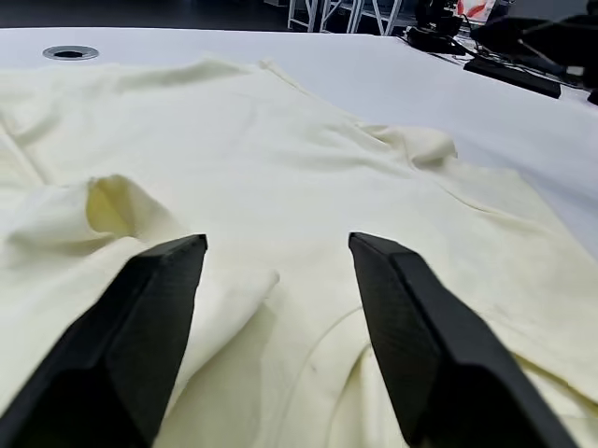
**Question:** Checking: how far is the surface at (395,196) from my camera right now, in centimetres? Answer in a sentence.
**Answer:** From the lens, the surface at (395,196) is about 25.8 cm away.

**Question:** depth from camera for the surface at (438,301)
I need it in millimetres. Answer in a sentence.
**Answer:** The surface at (438,301) has a depth from the camera of 60 mm.

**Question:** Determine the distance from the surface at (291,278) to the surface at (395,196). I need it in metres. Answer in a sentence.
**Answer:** The surface at (291,278) and the surface at (395,196) are 0.141 m apart.

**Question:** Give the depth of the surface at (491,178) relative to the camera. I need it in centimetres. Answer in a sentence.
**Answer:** Looking through the camera, the surface at (491,178) is about 30.3 cm away.

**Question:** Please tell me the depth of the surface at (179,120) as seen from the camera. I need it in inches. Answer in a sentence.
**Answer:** The surface at (179,120) lies at roughly 11.3 in from the camera.

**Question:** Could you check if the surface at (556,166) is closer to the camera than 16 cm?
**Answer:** No.

